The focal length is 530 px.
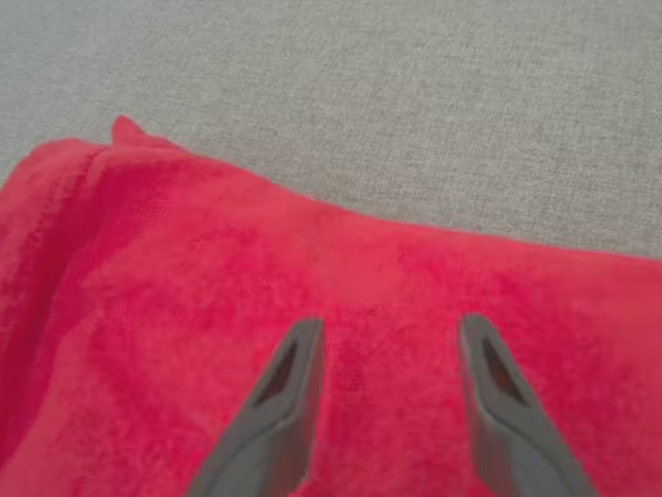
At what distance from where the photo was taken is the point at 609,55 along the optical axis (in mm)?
210

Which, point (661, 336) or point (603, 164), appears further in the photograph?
point (603, 164)

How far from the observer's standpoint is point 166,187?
186 millimetres

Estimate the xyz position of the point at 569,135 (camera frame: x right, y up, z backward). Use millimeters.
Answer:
(88, 43, -193)

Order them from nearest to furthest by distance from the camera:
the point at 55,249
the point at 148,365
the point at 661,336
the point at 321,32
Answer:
1. the point at 661,336
2. the point at 148,365
3. the point at 55,249
4. the point at 321,32

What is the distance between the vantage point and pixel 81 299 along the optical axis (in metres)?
0.173

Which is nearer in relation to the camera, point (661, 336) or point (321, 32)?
point (661, 336)

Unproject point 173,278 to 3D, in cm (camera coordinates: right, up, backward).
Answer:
(-4.7, -0.9, -16.7)

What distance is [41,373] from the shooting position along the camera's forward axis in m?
0.170

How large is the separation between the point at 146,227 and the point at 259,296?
48 mm

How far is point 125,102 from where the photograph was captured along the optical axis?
287 mm

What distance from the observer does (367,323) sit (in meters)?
0.145

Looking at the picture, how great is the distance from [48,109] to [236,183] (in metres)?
0.170

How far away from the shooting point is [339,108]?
0.780 feet

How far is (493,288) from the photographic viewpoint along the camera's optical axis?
14.3 cm

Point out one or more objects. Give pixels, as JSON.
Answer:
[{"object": "red garment", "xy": [324, 373]}]

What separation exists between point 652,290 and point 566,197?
0.056 metres

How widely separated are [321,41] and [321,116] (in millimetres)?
52
